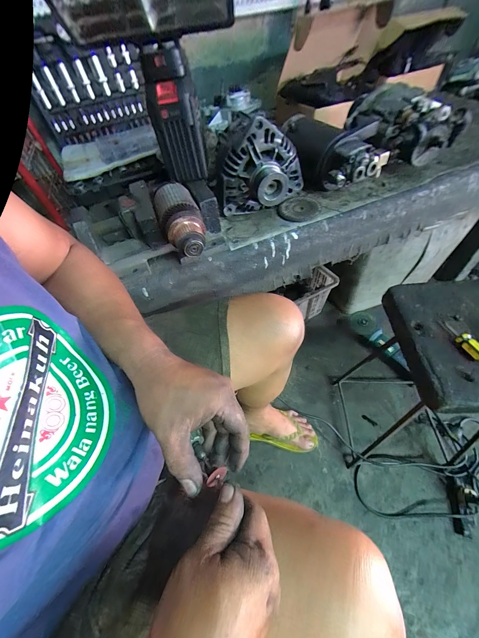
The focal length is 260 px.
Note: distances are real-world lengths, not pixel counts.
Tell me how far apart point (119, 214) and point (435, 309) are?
598 millimetres

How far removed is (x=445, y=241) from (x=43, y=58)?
4.102ft

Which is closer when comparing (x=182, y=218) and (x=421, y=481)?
(x=182, y=218)

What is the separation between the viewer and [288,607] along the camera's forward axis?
0.222 meters

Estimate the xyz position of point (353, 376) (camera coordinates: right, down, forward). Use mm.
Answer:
(411, 206, 926)

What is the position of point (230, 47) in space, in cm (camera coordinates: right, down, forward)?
(-2.4, -75.2, 71.4)

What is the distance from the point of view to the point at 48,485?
21.6cm

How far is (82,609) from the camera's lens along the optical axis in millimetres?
262

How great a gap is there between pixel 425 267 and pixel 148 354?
3.279ft

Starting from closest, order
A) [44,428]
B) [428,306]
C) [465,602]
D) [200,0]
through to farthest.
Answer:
[44,428]
[200,0]
[428,306]
[465,602]

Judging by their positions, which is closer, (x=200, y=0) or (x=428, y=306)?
(x=200, y=0)

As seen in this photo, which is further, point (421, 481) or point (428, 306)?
point (421, 481)

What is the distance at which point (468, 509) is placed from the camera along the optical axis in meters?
0.637

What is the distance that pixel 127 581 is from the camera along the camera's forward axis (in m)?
0.266

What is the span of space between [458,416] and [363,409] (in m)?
0.266

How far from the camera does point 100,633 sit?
0.836ft

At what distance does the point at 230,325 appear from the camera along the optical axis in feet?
1.275

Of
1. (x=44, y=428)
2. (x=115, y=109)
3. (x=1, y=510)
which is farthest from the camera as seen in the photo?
(x=115, y=109)

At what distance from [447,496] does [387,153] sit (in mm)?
861

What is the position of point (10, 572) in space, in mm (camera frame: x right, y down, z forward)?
(-152, 169, 171)

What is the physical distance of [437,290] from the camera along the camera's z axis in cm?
49.2

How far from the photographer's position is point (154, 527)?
0.297m

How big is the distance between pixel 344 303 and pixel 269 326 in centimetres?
76.4
